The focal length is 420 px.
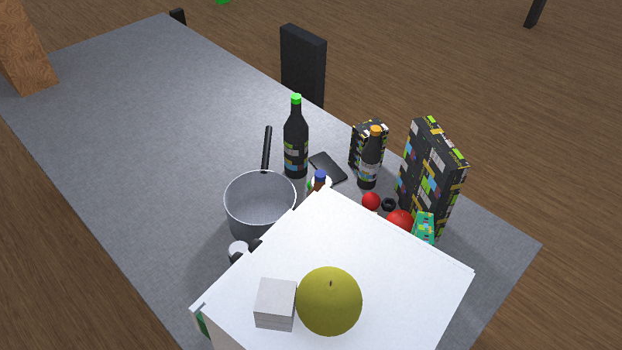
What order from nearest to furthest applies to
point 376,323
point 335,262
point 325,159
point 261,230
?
point 376,323
point 335,262
point 261,230
point 325,159

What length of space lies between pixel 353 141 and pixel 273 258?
75.8cm

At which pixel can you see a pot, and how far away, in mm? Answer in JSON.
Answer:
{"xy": [258, 198], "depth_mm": 1279}

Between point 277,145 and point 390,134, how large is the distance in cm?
123.8

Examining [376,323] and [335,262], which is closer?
[376,323]

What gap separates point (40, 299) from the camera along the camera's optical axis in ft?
5.727

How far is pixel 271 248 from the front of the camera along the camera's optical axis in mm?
615

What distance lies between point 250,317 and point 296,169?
2.600 feet

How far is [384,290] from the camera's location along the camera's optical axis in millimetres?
574

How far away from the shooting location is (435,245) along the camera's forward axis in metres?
1.184

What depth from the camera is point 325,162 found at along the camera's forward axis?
1386mm

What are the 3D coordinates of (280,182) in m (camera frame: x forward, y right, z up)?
(1.224, -0.091, -0.022)

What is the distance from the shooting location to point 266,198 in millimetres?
1280

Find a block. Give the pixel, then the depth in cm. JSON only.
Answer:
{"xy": [275, 304], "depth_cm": 50.6}

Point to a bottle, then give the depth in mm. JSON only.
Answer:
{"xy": [296, 141], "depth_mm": 1221}

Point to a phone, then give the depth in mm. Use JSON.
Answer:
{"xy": [328, 166], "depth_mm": 1377}

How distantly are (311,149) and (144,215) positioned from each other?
0.580 metres

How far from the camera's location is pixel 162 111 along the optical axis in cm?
156.2

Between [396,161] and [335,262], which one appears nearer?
[335,262]

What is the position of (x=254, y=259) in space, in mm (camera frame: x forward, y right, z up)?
(602, -82, -122)

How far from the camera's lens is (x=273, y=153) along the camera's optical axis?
1.422m
